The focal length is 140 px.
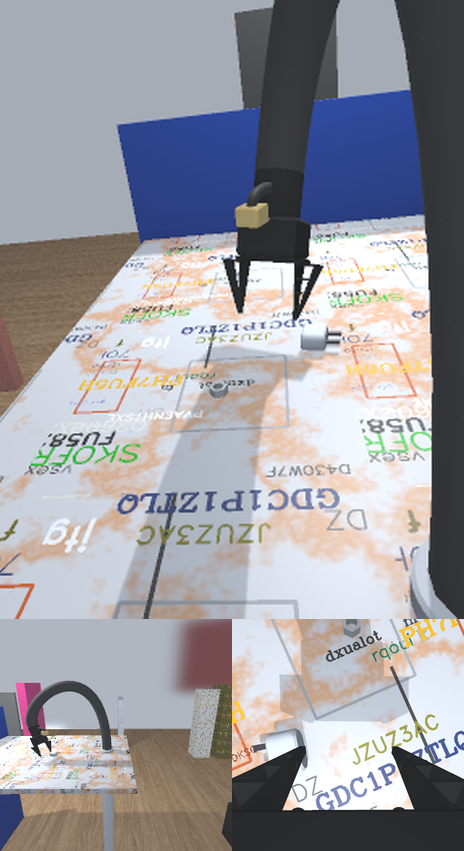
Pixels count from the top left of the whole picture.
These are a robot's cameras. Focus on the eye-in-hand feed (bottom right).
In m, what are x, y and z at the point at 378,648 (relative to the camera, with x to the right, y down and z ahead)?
(0.036, -0.101, 0.168)

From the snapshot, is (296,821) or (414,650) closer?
(296,821)

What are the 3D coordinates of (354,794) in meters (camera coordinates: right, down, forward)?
(0.008, 0.069, 0.167)

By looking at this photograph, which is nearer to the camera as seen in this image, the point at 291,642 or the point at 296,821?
the point at 296,821

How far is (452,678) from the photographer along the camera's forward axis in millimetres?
166

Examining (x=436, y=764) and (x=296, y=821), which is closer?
(x=296, y=821)

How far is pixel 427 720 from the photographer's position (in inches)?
6.56

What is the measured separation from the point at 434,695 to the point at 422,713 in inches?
0.99

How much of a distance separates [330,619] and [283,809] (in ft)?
0.743

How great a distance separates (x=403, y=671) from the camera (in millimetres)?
167

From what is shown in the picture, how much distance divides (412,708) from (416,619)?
0.105 m

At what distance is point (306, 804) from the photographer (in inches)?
6.62

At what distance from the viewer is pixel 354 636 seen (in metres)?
0.168

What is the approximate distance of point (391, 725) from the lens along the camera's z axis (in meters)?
0.167

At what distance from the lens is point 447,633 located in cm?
16.7

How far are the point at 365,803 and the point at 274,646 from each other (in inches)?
8.26

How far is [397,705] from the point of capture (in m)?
0.167
